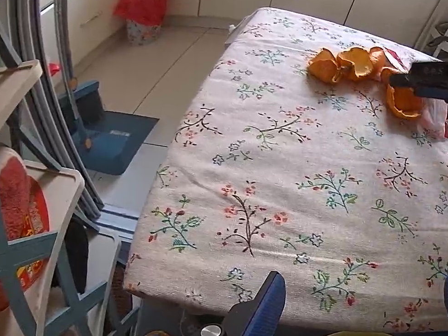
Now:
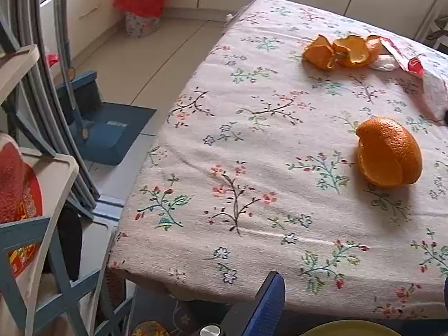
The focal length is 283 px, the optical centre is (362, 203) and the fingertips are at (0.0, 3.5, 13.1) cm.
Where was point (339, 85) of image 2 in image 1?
[344, 100]
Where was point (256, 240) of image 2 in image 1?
[269, 260]
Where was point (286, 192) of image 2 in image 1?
[296, 212]
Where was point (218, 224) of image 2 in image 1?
[231, 246]
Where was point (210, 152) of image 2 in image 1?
[220, 172]
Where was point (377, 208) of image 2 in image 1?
[385, 225]
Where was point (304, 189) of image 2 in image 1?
[314, 208]
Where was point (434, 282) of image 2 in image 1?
[440, 297]
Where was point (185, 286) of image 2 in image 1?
[202, 307]
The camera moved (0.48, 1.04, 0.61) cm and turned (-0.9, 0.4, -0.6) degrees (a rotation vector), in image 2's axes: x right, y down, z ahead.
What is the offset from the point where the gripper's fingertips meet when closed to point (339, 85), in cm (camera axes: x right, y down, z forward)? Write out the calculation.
In image 1: (344, 100)
Lens distortion: too large to triangulate
Depth by eye ≈ 30.3 cm
Right of the camera ≈ -2.7 cm
Down from the camera ≈ -13.5 cm
From the fingertips = (right, down, depth) − fingertips = (-2.7, -13.5, 30.3) − (0.0, 3.5, 13.1) = (-2.7, -17.0, 17.2) cm
If I closed now, would that point be between the fingertips? no
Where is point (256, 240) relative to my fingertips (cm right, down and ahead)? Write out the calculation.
In image 1: (269, 260)
Lens distortion: small
With the camera's turn undone = (269, 260) rotated by (0.9, -0.4, 0.6) degrees = (267, 255)
Shift in y = 255 − 240 = 15 px
Pixels from centre = 255 − 203 = 52 px
Depth = (focal length × move down − pixels from centre × move ahead) ÷ shift = (283 × 1.04 − 52 × 0.61) ÷ 15 = (294.32 − 31.72) ÷ 15 = 262.6 ÷ 15 = 17.5 cm
Right of the camera ≈ -7.0 cm
Down from the camera ≈ 2.4 cm
From the fingertips = (right, down, depth) − fingertips = (-7.0, 2.4, 17.5) − (0.0, 3.5, 13.1) = (-7.0, -1.1, 4.4) cm
If I closed now, would that point be between the fingertips? no
